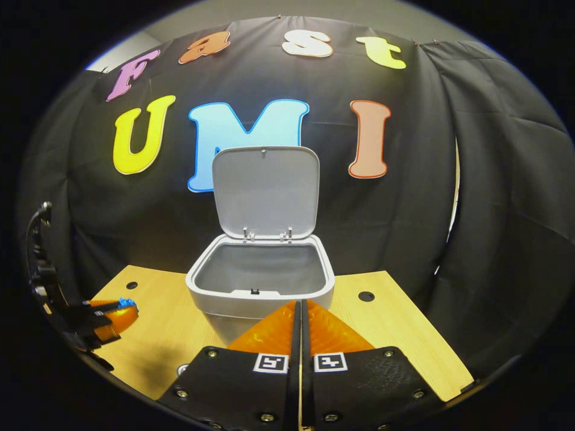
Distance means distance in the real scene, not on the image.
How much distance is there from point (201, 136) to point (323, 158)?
0.348 meters

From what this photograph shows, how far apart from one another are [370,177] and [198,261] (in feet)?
1.708

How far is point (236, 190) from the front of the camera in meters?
0.330

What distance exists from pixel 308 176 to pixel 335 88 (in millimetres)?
395

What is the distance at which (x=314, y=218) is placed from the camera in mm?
345

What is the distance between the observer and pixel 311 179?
1.021ft

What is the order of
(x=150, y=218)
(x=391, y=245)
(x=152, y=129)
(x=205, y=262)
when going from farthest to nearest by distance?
(x=391, y=245) > (x=150, y=218) > (x=152, y=129) > (x=205, y=262)

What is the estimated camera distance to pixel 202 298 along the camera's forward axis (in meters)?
0.203

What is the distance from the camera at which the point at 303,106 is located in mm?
442

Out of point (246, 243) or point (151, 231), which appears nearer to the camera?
point (246, 243)

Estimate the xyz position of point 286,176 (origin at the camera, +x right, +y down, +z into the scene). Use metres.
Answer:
(-0.003, -0.073, 0.313)

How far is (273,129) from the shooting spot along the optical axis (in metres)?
0.454

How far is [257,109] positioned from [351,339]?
56.0 cm

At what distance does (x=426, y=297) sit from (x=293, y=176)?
78.9 cm

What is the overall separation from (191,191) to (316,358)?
0.550 metres

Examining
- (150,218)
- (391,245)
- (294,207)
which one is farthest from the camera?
(391,245)

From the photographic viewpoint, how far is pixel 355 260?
627 mm

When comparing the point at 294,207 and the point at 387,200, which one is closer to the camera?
the point at 294,207

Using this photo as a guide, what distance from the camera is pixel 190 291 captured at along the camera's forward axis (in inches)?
8.14

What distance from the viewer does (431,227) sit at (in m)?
0.562

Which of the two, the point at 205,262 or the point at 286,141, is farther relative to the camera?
the point at 286,141

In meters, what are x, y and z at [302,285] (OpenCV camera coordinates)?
(0.031, 0.178, 0.404)

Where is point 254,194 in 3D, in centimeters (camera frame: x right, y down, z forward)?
(-5.9, -4.2, 33.2)
